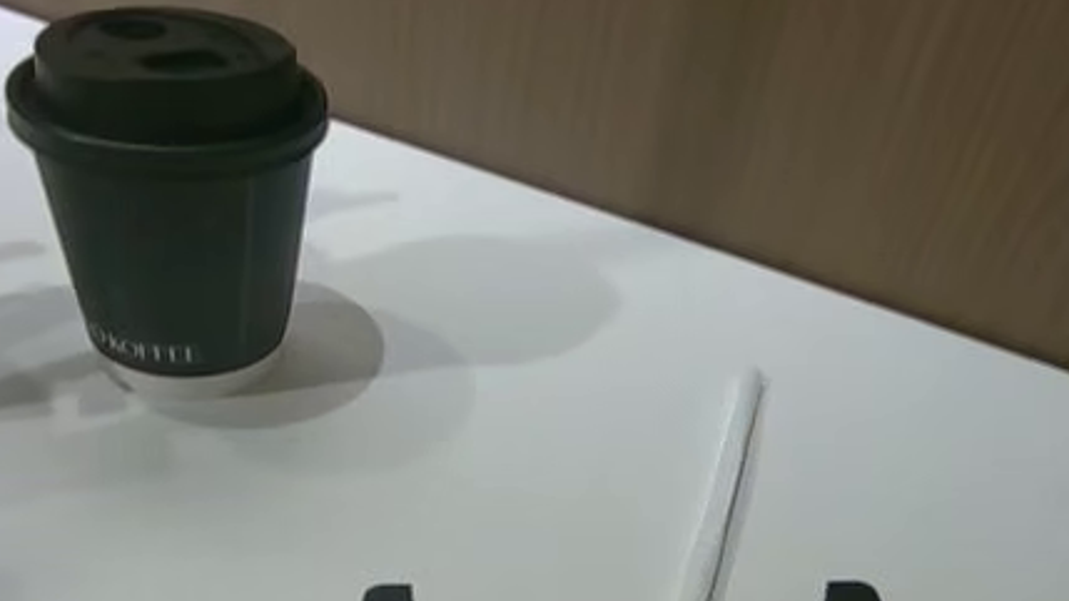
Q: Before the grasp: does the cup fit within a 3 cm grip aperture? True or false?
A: False
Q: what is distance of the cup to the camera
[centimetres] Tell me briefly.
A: About 27 cm from the camera.
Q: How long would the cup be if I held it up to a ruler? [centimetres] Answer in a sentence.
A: That's around 11 cm.
